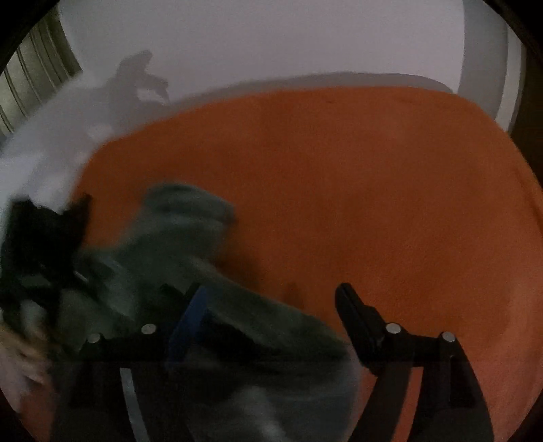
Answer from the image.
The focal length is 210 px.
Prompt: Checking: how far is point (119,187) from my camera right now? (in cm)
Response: approximately 38.9 cm

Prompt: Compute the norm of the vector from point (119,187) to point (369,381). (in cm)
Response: approximately 58.5 cm

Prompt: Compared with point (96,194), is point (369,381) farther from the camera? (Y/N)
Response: N

